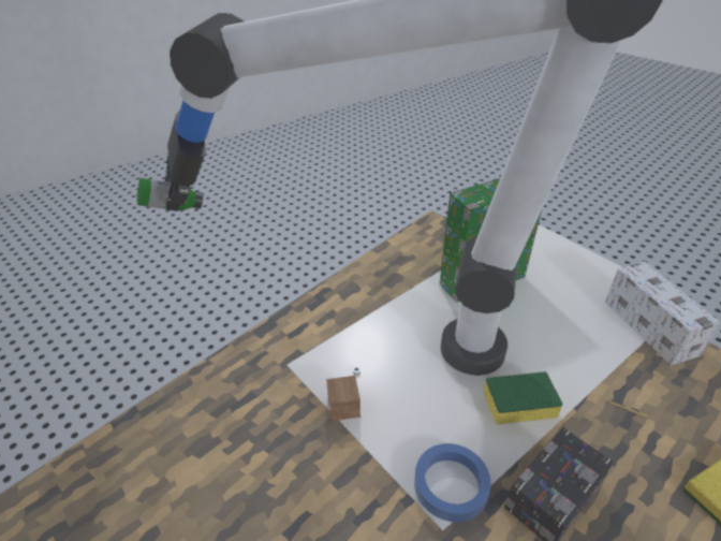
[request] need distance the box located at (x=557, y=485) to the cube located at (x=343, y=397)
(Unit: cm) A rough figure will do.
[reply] 31 cm
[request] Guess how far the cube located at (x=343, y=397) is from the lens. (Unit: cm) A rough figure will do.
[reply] 81 cm
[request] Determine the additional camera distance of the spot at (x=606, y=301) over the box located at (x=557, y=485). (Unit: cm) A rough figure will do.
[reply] 34 cm
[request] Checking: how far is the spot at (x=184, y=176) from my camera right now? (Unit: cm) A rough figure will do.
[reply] 79 cm
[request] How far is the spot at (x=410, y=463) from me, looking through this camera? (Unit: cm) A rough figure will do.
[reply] 77 cm
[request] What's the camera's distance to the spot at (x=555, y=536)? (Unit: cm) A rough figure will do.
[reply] 67 cm
